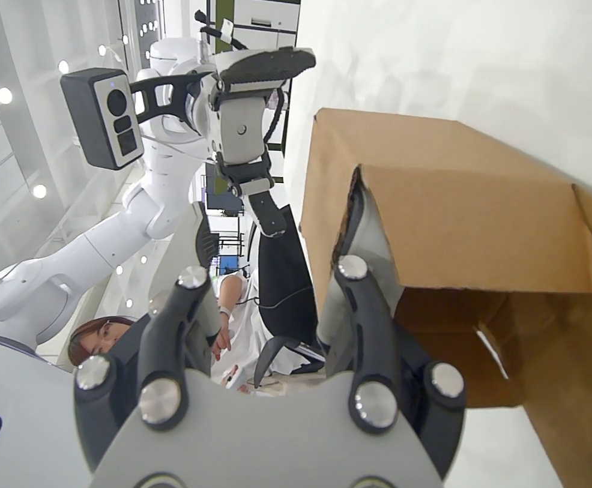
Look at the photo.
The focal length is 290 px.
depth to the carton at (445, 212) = 81 millimeters
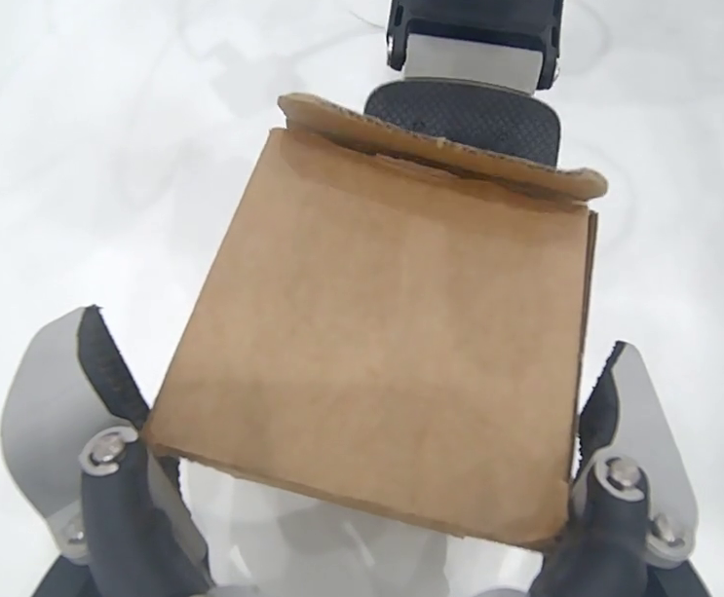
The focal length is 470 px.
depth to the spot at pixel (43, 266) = 187 millimeters
